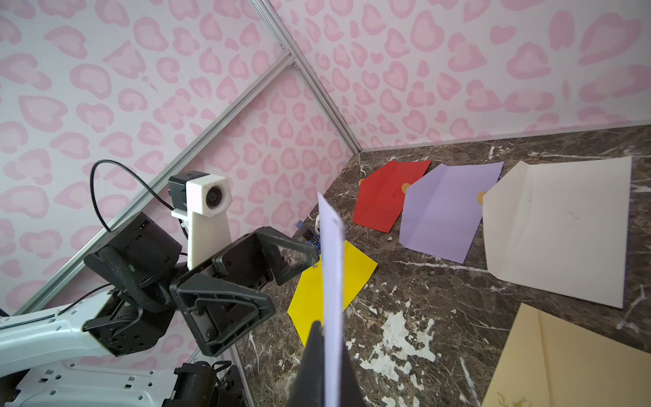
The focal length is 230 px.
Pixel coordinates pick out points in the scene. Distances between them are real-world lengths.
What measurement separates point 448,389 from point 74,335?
1.475 feet

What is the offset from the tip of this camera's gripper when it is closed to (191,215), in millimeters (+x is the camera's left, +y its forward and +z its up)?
(122, 115, 41)

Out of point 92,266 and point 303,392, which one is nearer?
point 303,392

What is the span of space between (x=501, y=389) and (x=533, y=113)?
464mm

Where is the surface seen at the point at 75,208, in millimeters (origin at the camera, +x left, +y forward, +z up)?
(589, 539, -9)

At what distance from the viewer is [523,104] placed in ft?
1.48

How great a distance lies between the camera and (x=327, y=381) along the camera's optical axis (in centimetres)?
6.4

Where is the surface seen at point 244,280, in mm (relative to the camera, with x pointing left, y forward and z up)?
(84, 243, -76)

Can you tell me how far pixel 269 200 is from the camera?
2.576 feet

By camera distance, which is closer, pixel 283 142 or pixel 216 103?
pixel 216 103

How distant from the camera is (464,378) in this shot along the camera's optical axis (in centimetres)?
28.8

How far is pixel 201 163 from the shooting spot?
666mm

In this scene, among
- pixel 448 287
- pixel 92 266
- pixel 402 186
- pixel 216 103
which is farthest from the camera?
pixel 216 103

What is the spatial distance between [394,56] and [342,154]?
1.322 ft

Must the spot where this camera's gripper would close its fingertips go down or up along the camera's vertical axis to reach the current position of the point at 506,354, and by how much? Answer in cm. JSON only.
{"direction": "down", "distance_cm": 11.9}

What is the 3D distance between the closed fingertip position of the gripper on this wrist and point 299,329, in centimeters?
46.3

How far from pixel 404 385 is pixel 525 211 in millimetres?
315

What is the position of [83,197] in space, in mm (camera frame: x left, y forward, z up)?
(575, 544, 15)

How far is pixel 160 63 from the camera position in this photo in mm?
587

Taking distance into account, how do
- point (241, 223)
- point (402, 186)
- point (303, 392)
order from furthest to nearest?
1. point (241, 223)
2. point (402, 186)
3. point (303, 392)

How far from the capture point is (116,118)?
55.8cm

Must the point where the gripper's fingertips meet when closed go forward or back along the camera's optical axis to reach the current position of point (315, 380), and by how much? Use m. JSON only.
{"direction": "back", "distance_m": 0.031}

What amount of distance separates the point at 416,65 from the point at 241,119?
1.654 ft

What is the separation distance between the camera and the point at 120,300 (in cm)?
27.0

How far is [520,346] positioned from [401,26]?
0.57 m

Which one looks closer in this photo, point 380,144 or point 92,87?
point 92,87

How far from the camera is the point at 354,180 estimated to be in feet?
2.51
